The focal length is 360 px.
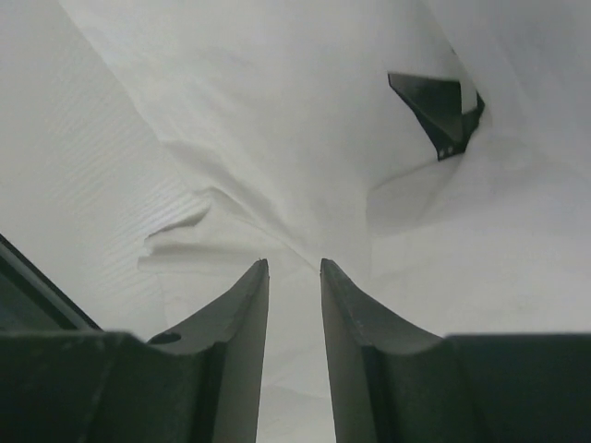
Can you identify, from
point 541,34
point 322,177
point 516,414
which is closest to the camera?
point 516,414

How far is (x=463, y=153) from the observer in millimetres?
187

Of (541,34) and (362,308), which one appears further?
(541,34)

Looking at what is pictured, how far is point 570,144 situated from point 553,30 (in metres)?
0.05

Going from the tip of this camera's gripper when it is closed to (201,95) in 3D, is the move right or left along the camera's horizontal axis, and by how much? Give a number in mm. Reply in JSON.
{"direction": "left", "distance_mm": 51}

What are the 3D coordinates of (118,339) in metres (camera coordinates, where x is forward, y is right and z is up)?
(0.034, -0.017, -0.011)

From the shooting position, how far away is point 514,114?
17.0 centimetres

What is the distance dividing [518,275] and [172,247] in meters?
0.23

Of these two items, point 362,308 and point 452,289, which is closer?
point 362,308

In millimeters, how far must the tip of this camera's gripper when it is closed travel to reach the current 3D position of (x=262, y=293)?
32

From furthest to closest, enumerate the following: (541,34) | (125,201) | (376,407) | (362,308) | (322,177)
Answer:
1. (125,201)
2. (322,177)
3. (541,34)
4. (362,308)
5. (376,407)

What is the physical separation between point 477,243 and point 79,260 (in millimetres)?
291

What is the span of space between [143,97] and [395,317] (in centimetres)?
19.1

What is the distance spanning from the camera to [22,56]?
0.21 meters

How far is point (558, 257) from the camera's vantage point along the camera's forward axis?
0.660 ft

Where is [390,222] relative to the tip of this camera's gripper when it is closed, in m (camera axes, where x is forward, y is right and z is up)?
(0.063, 0.057, 0.020)

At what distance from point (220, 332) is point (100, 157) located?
0.20 m

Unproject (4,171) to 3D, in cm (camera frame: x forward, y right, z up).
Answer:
(25.7, -21.1, 4.0)

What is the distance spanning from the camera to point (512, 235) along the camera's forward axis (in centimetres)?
20.0

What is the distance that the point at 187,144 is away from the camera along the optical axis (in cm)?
21.5

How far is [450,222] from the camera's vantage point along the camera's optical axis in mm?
204

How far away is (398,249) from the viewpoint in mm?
220

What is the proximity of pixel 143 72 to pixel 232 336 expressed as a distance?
7.13 inches

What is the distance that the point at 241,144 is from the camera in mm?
208

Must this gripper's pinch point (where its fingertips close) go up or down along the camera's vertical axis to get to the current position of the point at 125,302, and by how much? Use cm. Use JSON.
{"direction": "down", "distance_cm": 4.6}

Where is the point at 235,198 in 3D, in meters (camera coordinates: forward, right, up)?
(0.225, -0.038, 0.017)

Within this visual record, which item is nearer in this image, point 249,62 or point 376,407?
point 376,407
